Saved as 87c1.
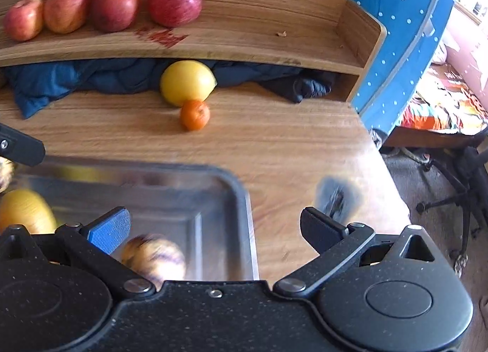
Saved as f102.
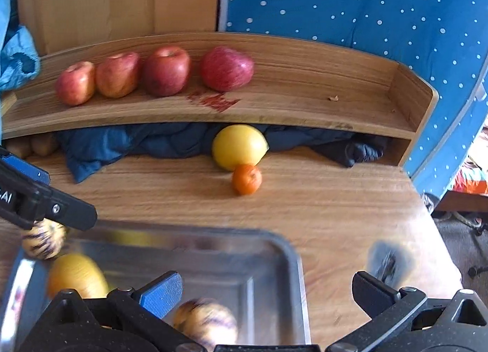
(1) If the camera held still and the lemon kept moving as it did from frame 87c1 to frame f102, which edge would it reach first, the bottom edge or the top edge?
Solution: the bottom edge
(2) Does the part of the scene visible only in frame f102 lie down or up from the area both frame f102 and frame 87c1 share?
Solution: up
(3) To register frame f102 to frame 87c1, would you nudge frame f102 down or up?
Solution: up
